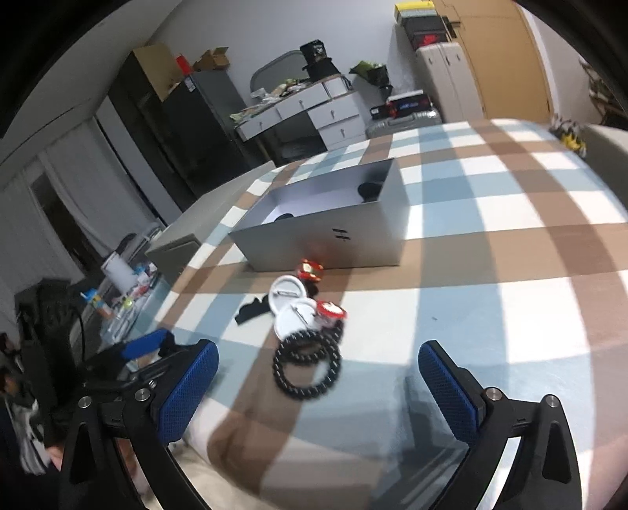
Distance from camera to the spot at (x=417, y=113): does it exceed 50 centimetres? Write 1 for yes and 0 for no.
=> 1
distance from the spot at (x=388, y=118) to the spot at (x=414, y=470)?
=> about 152.0 centimetres
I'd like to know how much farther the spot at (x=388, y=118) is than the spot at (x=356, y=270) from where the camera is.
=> about 95.2 centimetres
